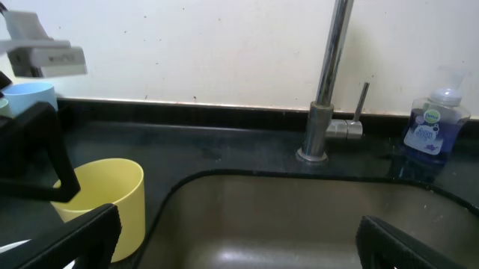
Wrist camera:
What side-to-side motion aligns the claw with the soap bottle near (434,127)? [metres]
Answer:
right 0.295 meters
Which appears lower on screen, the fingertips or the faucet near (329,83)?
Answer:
the fingertips
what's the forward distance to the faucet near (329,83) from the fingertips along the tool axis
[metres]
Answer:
0.281 meters
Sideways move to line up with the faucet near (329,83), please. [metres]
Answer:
right 0.113 meters
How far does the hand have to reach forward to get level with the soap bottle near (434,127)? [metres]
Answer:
0.285 meters
